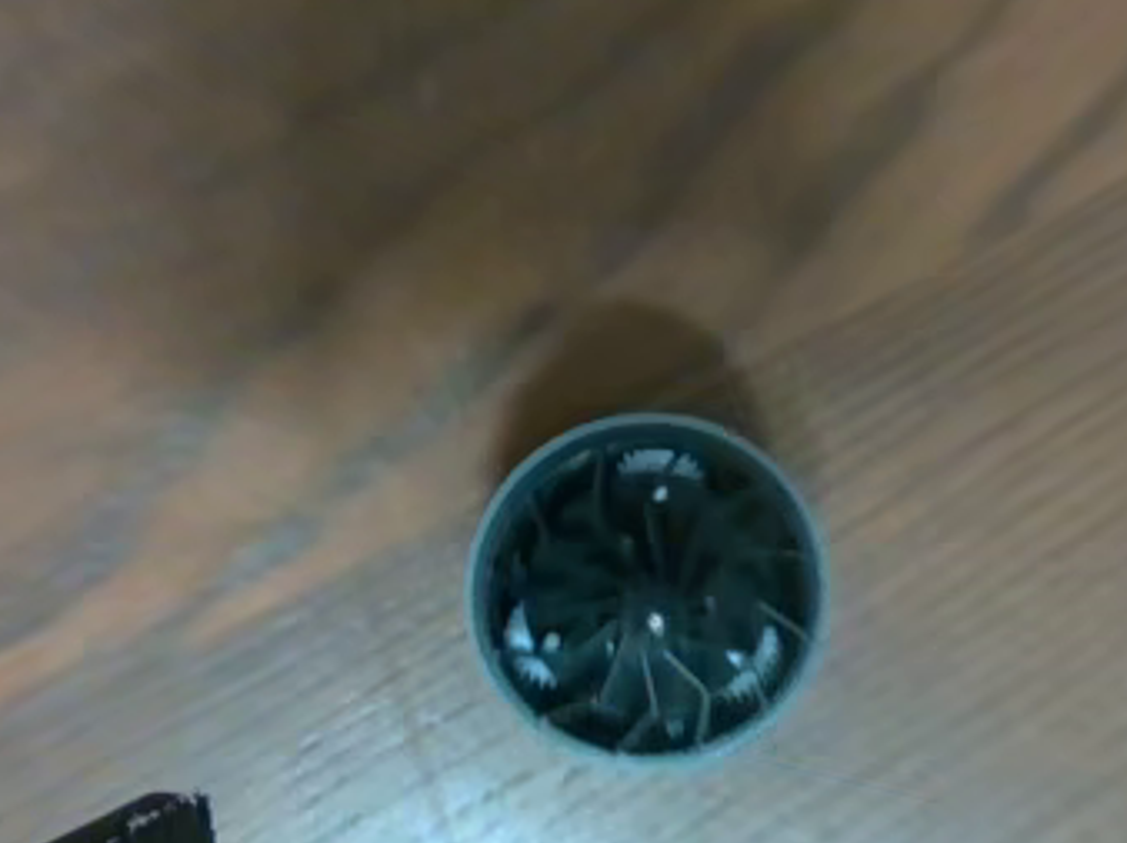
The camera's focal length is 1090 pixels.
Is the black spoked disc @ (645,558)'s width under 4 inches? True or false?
True.
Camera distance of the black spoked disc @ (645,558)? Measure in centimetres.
Roughly 14.9 centimetres.
